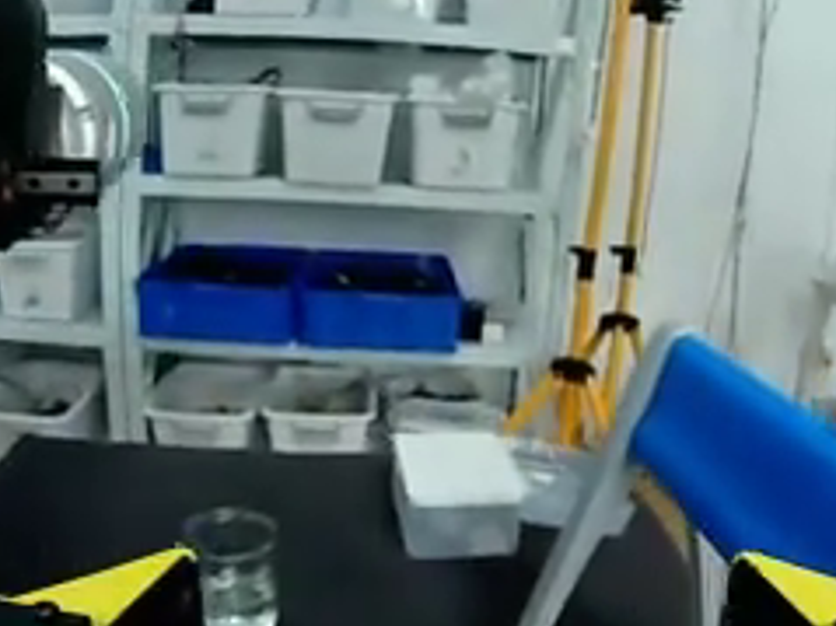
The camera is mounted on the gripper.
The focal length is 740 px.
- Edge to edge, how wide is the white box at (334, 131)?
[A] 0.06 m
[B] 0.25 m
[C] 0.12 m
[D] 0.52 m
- [B] 0.25 m
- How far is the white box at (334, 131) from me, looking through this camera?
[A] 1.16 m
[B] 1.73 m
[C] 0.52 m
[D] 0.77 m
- [B] 1.73 m
